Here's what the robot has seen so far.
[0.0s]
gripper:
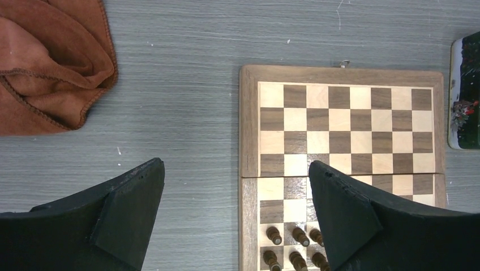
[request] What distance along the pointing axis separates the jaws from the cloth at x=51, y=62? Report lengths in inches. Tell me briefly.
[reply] Looking down the gripper's axis, the fingertips are behind the cloth at x=51, y=62 by 5.0 inches.
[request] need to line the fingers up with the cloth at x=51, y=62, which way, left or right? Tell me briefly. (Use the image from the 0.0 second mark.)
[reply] Relative to my fingers, the cloth at x=51, y=62 is on my left.
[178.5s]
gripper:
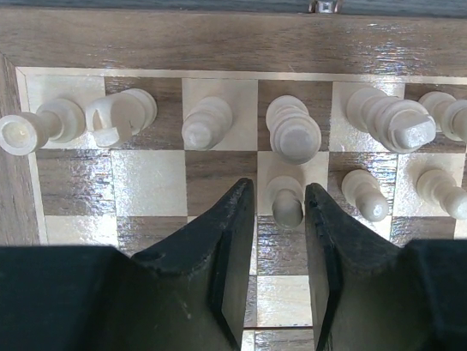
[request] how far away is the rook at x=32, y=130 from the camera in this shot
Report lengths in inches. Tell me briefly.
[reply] Relative to the camera, the rook at x=32, y=130 sits at a depth of 4.7 inches.
